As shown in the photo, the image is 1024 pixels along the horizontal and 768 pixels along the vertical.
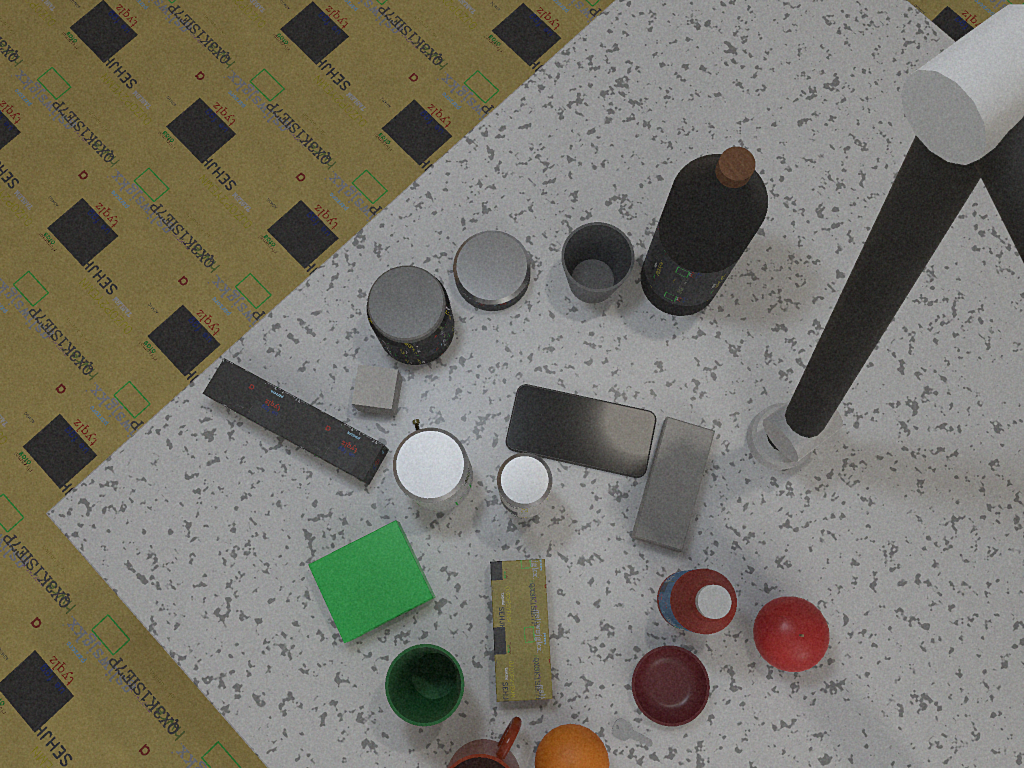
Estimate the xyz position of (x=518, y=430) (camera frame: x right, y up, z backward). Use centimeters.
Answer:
(0.7, -5.0, -109.6)

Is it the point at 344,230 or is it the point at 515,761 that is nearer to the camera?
the point at 515,761

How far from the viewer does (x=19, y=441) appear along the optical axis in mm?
1818

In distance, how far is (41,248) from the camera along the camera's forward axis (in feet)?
6.205

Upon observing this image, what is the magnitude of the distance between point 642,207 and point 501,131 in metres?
0.186

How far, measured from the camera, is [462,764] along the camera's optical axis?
3.386 ft

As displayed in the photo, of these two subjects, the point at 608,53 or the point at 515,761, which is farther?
the point at 608,53

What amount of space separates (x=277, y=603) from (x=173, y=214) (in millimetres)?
1070

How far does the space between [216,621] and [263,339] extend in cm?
30.8

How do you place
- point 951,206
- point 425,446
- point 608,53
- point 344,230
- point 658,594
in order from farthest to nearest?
point 344,230
point 608,53
point 658,594
point 425,446
point 951,206

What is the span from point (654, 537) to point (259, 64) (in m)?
1.356

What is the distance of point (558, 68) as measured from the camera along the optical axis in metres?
1.190

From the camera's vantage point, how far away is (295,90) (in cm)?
195.0

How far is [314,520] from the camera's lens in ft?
3.567

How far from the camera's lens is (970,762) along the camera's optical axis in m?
1.032

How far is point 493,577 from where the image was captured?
3.402ft

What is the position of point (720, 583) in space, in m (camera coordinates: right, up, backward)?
(0.193, -0.185, -0.940)
